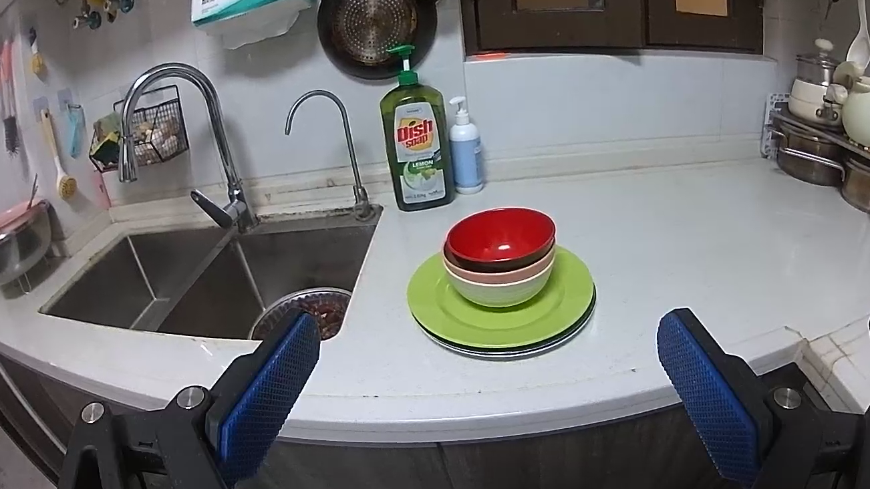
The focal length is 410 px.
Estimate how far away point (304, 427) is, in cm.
30.5
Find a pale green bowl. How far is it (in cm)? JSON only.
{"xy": [501, 292], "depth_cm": 39.2}
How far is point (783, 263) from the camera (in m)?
0.448
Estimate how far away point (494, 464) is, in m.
0.363
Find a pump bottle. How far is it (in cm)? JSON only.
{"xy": [466, 151], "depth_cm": 71.3}
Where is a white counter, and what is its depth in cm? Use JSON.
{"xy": [693, 248], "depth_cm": 51.5}
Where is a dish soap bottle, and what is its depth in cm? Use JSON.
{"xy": [416, 141], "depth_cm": 65.1}
